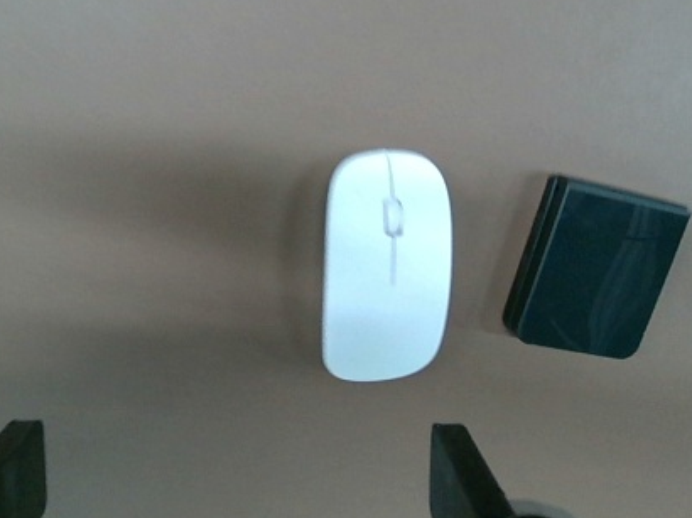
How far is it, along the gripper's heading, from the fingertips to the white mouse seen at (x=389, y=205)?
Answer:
13.8 centimeters.
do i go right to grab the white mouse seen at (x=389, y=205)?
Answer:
Yes.
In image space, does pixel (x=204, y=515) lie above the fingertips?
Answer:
No.
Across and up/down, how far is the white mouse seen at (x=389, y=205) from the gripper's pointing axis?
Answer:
Right by 5.9 centimeters and up by 4.4 centimeters.
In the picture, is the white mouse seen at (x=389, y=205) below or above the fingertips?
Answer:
Above.
